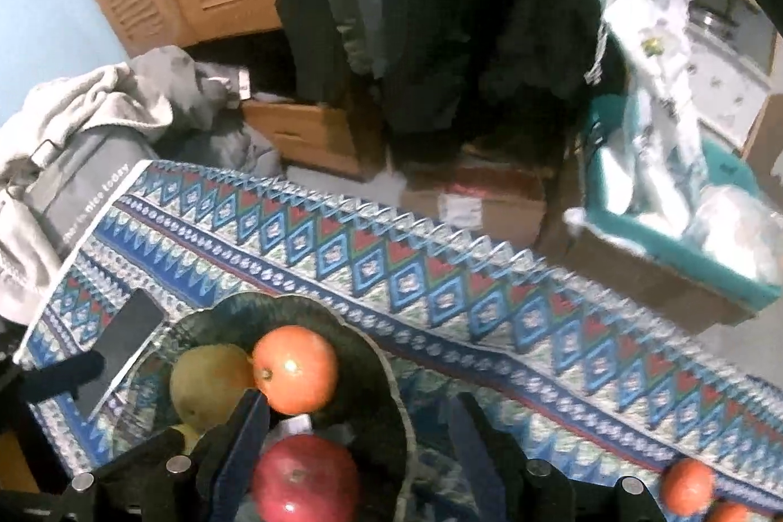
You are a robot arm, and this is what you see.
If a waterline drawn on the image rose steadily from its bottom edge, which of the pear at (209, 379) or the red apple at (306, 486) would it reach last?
the pear

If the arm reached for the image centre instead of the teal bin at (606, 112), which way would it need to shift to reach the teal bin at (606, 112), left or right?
right

